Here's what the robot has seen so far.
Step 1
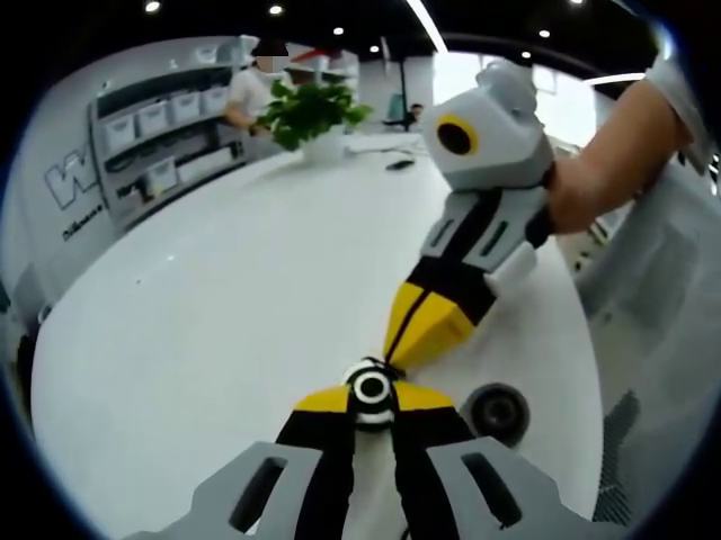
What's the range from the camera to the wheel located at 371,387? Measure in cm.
About 12.2 centimetres.

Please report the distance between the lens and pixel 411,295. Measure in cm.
About 13.7 centimetres.

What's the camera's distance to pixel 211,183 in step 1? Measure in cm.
About 82.5 centimetres.

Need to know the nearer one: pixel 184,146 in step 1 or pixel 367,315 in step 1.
Pixel 367,315 in step 1.

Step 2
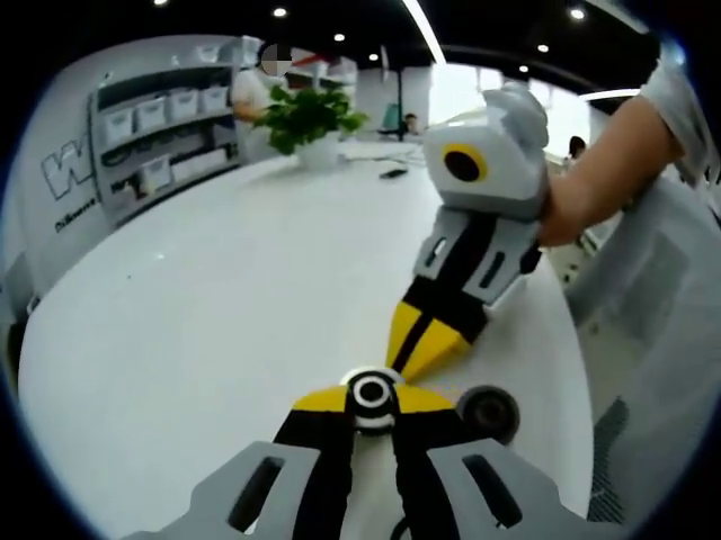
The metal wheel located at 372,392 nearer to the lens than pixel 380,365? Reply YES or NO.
YES.

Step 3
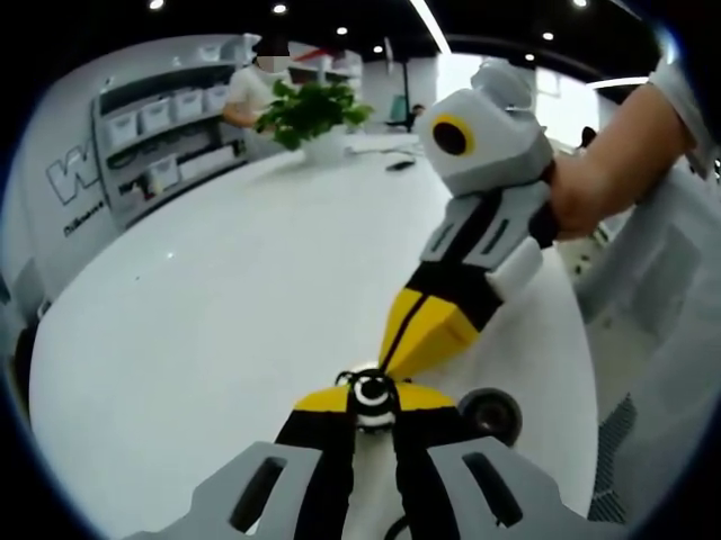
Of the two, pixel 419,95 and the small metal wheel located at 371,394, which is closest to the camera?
The small metal wheel located at 371,394.

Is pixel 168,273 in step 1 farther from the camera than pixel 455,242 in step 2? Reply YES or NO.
YES.

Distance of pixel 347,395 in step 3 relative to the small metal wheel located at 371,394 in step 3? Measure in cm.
About 2.4 centimetres.

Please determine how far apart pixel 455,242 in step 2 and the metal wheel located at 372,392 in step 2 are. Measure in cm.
About 10.9 centimetres.

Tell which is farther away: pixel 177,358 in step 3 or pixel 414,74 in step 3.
Pixel 414,74 in step 3.

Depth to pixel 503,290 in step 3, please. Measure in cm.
About 9.6 centimetres.

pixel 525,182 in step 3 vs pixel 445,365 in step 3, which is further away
Pixel 445,365 in step 3.

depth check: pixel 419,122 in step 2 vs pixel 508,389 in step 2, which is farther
Pixel 419,122 in step 2.

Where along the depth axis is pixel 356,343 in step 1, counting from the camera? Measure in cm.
About 16.9 centimetres.

